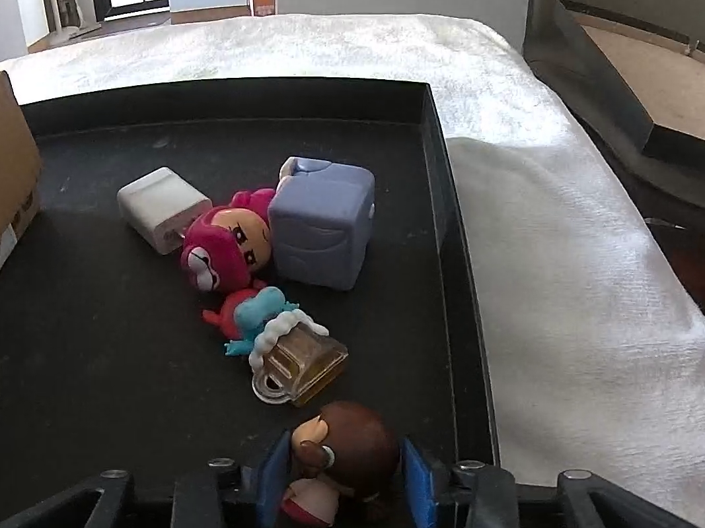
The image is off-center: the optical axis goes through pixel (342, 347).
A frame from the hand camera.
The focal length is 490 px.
With axes x right, y up, z backward, give the vector in centimeters that goes from the camera to the pink toy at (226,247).
=> (-4.6, 2.8, -18.5)
How many centimeters is the brown-haired toy figurine from the camera along each axis? The axes are x right, y up, z backward; give signed x, y, z.
=> (-0.1, -3.3, -11.8)
